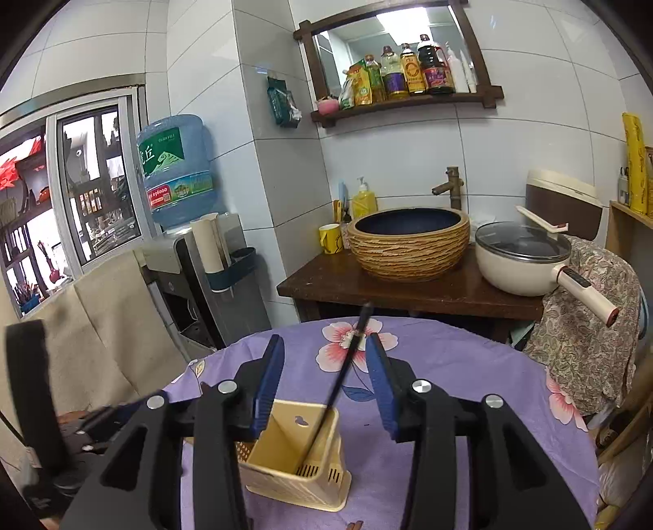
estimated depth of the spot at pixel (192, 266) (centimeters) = 70
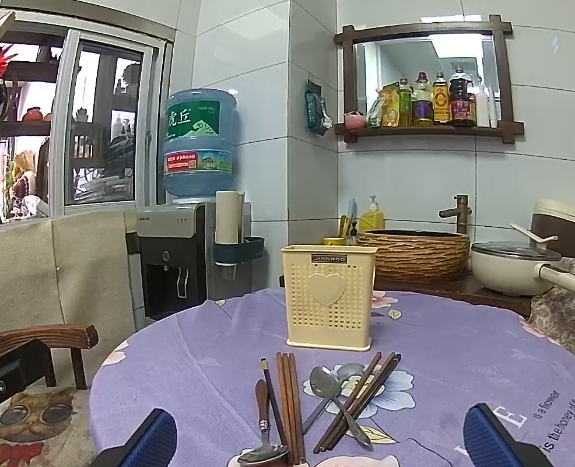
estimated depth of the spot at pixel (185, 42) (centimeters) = 141
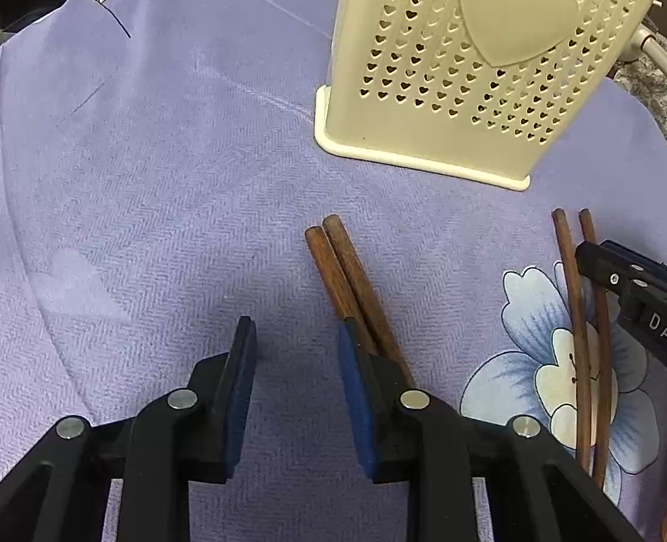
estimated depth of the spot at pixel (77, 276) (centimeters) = 12
